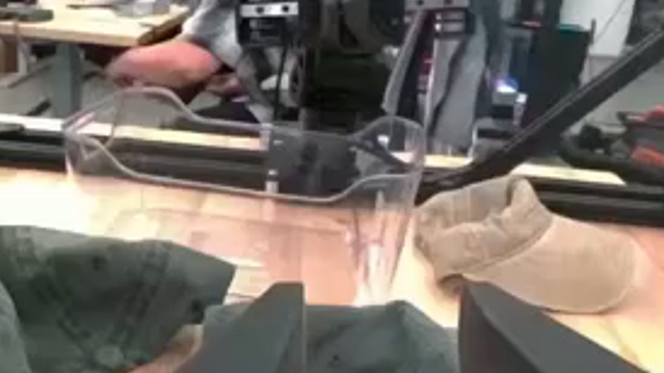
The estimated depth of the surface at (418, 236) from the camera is 0.67 m.
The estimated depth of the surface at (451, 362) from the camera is 0.41 m.
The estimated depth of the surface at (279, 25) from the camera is 0.62 m.
